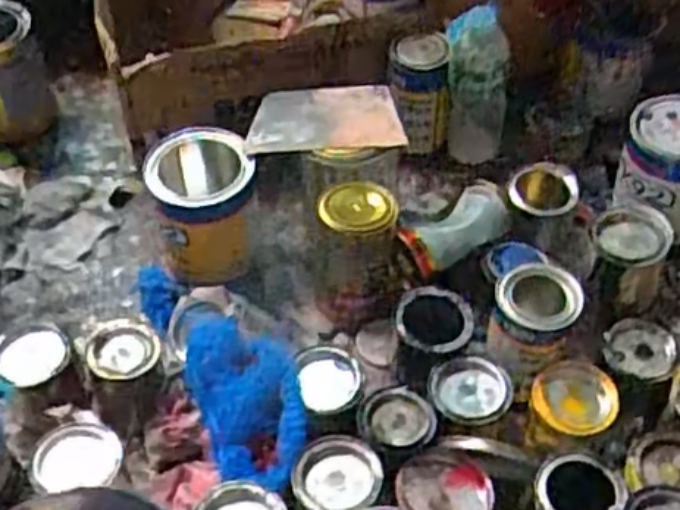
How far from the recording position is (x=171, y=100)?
1.100 m

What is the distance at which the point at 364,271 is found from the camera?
3.050 feet

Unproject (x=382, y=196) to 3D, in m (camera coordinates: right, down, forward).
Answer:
(0.039, -0.054, 0.863)

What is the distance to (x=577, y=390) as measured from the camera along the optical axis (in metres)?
0.820

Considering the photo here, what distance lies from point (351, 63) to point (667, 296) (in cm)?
44.9

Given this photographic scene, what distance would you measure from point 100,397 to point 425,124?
0.475 metres

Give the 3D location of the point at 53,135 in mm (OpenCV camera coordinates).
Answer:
(-343, -142, 1137)

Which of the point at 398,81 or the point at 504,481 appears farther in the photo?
the point at 398,81

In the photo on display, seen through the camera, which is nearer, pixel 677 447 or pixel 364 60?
pixel 677 447

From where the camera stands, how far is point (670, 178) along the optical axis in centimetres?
92.7

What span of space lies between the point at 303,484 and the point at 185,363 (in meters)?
0.167

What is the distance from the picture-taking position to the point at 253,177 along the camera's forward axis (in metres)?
0.928

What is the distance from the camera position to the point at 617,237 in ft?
2.744

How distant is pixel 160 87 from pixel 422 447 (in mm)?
545

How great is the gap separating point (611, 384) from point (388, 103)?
0.369 meters

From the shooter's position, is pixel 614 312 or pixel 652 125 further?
pixel 652 125

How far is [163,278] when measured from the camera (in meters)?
0.951

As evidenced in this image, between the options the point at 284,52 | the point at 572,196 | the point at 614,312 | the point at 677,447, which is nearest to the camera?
the point at 677,447

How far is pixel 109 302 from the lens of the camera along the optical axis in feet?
3.144

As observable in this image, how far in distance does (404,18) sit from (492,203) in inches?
10.36

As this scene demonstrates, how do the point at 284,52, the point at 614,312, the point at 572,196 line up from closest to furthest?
the point at 614,312, the point at 572,196, the point at 284,52

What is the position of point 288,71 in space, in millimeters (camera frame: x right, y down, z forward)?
(-59, -211, 1084)

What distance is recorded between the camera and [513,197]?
3.140ft
